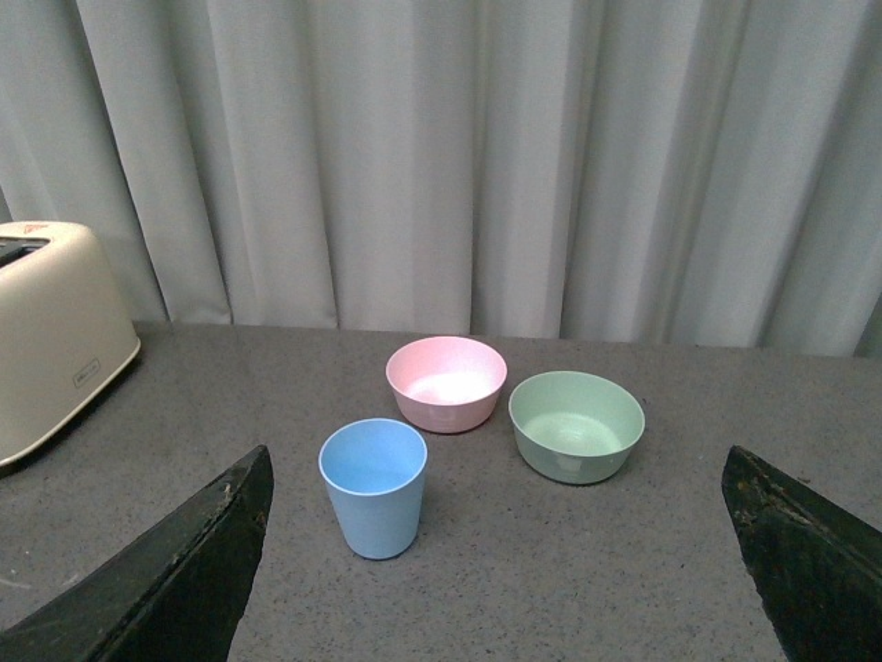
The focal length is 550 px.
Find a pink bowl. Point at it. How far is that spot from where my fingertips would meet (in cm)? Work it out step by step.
Where the fingertips would meet: pixel (484, 461), depth ~ 10.0 cm
Pink bowl: pixel (445, 378), depth ~ 61.0 cm
Ahead = object depth - fingertip depth = 61.0 - 10.0 = 51.0 cm
Right of the fingertips ~ -0.3 cm
Down from the fingertips ~ 2.3 cm
Distance = sqrt(ahead**2 + right**2 + down**2) = sqrt(51.0**2 + (-0.3)**2 + 2.3**2) = 51.1 cm
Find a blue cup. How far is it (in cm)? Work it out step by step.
Pixel: (372, 461)
Edge pixels: (360, 421), (405, 549)
Apparent size = sqrt((405 - 360)**2 + (549 - 421)**2) = 136 px
Physical size ~ 10.1 cm
Depth = focal length * physical size / apparent size = 550 * 10.1 / 136 = 40.8 cm
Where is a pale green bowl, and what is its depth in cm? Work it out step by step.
Pixel: (580, 424)
Edge pixels: (514, 427), (644, 427)
Apparent size = 644 - 514 = 130 px
Physical size ~ 11.6 cm
Depth = focal length * physical size / apparent size = 550 * 11.6 / 130 = 49.1 cm
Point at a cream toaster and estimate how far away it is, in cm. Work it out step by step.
Pixel: (69, 338)
Edge pixels: (70, 224), (70, 418)
Apparent size = 418 - 224 = 194 px
Physical size ~ 20.1 cm
Depth = focal length * physical size / apparent size = 550 * 20.1 / 194 = 57.0 cm
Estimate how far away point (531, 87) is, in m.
0.55
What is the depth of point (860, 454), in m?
0.51
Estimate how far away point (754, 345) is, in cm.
69.2
